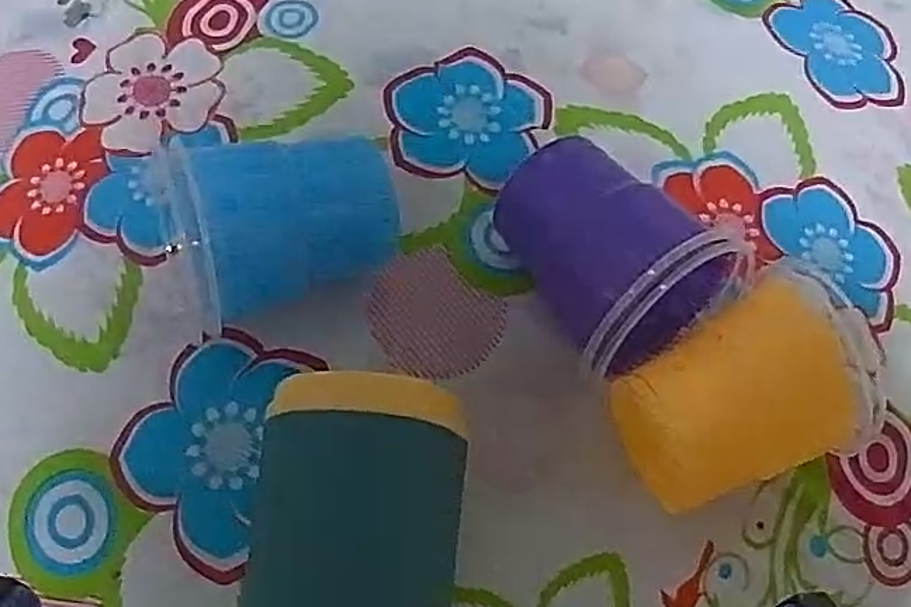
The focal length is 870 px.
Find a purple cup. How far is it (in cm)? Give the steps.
Location: (608, 238)
Edge pixels: (543, 304), (663, 192)
Size in the image = √((663 − 543)² + (304 − 192)²) = 164 px
Actual size ≈ 6.0 cm
Depth = focal length × actual size ÷ size in the image = 870 × 6.0 ÷ 164 = 31.8 cm
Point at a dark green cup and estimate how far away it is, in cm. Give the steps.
Location: (353, 568)
Edge pixels: (251, 540), (455, 560)
Size in the image = √((455 − 251)² + (560 − 540)²) = 205 px
Actual size ≈ 6.4 cm
Depth = focal length × actual size ÷ size in the image = 870 × 6.4 ÷ 205 = 27.2 cm
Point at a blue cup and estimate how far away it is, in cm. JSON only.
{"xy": [290, 224], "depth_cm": 29.9}
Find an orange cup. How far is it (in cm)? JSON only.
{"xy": [741, 406], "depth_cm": 27.0}
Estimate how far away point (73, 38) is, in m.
0.405
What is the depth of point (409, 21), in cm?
41.1
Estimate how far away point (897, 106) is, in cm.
40.1
